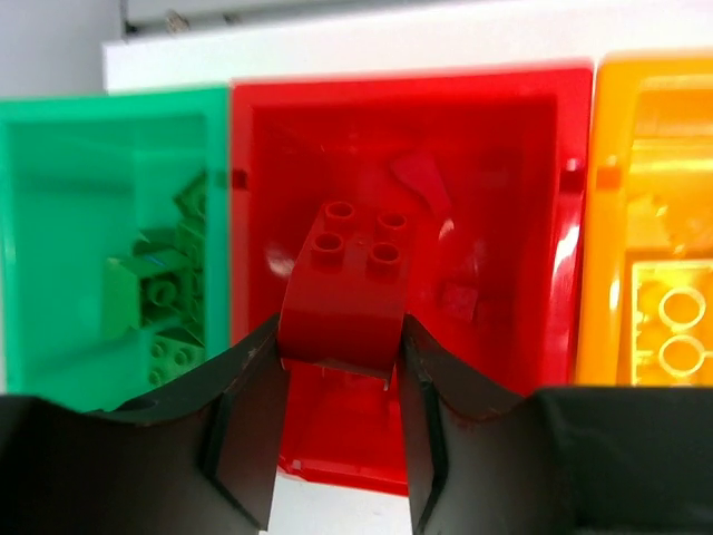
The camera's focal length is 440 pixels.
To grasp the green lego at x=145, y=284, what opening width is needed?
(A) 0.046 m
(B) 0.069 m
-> (A)
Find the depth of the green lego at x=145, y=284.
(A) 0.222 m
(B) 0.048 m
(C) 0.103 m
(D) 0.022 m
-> (A)
